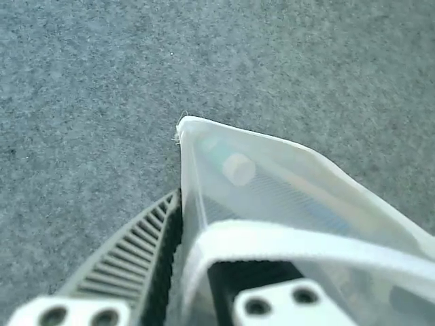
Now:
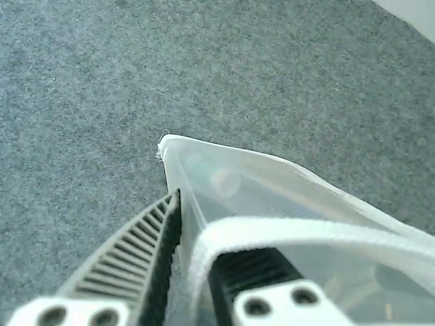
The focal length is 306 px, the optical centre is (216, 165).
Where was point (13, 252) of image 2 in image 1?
[98, 210]
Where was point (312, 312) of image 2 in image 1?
on the gripper
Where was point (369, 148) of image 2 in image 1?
out of view
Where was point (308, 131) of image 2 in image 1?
[415, 177]
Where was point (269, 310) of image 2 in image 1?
on the gripper
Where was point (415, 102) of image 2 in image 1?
out of view
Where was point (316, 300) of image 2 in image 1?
on the gripper
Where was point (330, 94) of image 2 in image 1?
out of view
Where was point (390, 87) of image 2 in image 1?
out of view
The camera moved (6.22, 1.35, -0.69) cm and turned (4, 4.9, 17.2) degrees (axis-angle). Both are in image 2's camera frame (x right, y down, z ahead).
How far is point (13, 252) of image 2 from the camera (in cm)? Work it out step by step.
In image 1: (98, 210)
Lens distortion: small
Without the rotation = (98, 210) rotated by (-4, -4.9, -17.2) degrees = (88, 273)
Parallax in x = 88 - 13 = 75 px
Pixels from centre = 88 - 216 = -128 px
Depth = (focal length * move right - pixels from centre * move ahead) / parallax = (306 * 6.22 - (-128) * (-0.69)) / 75 = (1903.32 - 88.32) / 75 = 1815 / 75 = 24.2 cm
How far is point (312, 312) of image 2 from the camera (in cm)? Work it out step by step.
In image 1: it moves with the camera, so can't triangulate
Depth: about 6.9 cm
